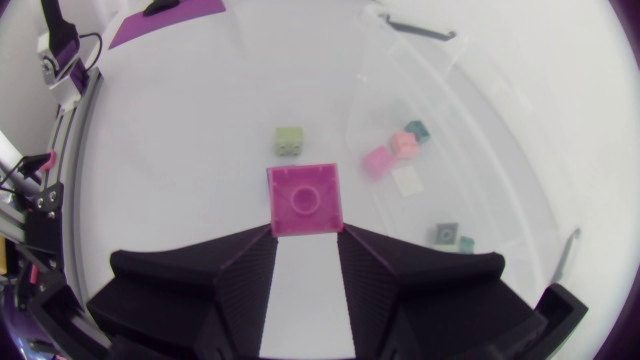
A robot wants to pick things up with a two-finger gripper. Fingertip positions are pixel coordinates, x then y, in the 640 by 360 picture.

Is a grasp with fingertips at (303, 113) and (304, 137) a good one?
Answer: No

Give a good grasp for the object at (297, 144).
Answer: [[270, 156], [305, 138]]

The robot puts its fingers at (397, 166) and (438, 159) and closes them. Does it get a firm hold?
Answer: No

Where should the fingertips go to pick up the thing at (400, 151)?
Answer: [[395, 127], [419, 153]]

